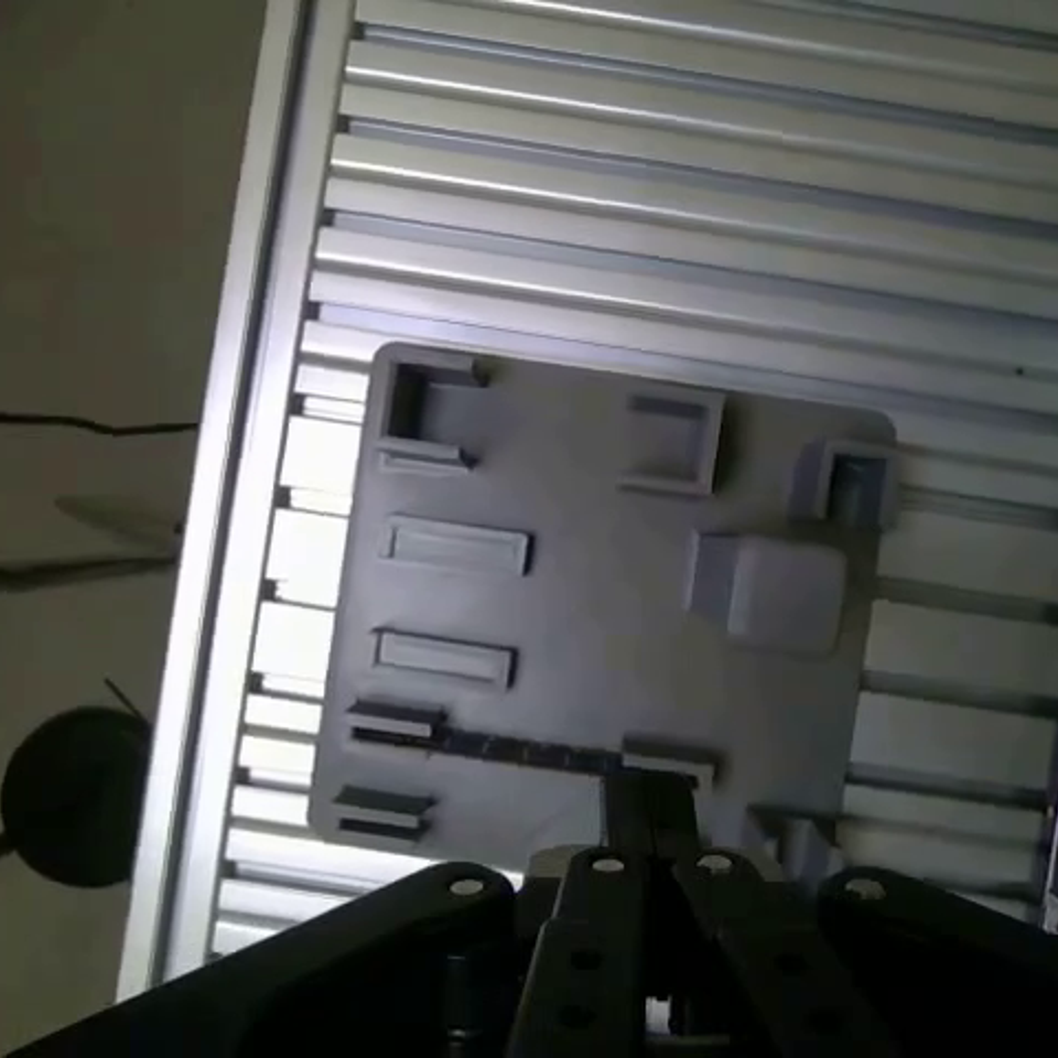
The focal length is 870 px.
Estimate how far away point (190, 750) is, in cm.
36.7
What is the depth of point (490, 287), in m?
0.365
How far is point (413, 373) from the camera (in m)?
0.338
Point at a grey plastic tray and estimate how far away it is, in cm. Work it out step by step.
Pixel: (611, 571)
Endpoints: (342, 590), (860, 662)
Apparent size = sqrt((860 - 342)^2 + (662 - 590)^2) = 523 px
Physical size ≈ 21.4 cm
Depth = focal length * physical size / apparent size = 870 * 21.4 / 523 = 35.6 cm
